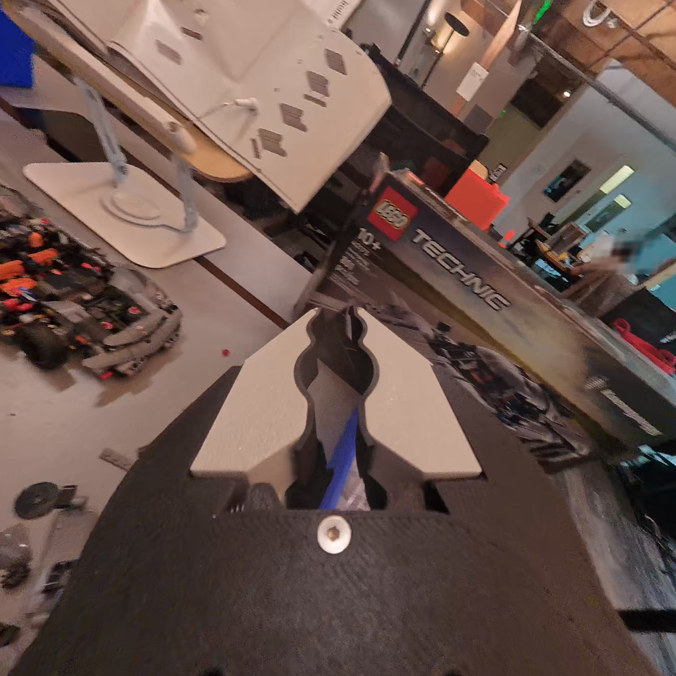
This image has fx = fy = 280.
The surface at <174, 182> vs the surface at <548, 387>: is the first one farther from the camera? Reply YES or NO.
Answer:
YES.
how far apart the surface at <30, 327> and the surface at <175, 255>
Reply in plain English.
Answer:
Close to 8.4 in.
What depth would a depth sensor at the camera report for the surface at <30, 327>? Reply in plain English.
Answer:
Close to 9.4 in.
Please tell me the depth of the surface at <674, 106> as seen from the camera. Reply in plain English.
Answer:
Close to 168.6 in.
